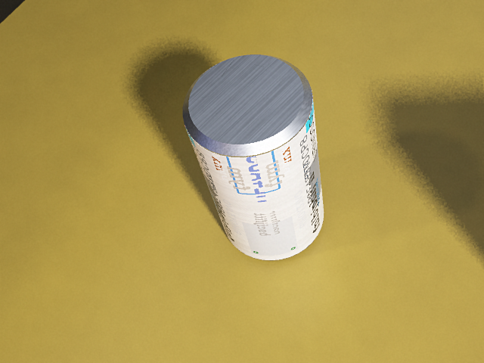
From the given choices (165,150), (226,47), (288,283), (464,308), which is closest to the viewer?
(464,308)

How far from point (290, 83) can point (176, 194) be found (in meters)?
0.153

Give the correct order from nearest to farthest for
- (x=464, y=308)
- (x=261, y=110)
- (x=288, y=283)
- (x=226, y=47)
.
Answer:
1. (x=261, y=110)
2. (x=464, y=308)
3. (x=288, y=283)
4. (x=226, y=47)

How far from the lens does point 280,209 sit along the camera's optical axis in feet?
1.093

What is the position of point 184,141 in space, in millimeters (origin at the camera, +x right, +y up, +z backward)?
(-42, 30, -452)

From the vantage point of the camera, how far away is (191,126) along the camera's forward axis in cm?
30.0

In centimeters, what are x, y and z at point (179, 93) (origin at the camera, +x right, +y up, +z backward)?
(-4.9, 6.9, -47.8)

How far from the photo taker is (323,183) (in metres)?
0.413

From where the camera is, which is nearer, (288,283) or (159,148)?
(288,283)

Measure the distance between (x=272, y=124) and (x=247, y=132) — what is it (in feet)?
0.041

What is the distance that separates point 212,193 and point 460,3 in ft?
0.907

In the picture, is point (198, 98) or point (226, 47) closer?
point (198, 98)

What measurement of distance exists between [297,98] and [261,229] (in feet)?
0.284

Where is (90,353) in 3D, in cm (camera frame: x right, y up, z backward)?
(-9.3, -10.5, -37.3)

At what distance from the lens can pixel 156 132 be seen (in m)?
0.460

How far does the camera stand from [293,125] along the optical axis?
0.290m

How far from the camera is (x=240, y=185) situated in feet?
1.022

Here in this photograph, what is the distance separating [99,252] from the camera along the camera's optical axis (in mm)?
411

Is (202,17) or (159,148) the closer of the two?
(159,148)

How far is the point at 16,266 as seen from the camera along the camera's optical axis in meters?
0.416

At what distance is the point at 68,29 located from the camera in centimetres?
54.2

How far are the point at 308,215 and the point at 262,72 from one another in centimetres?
9.3
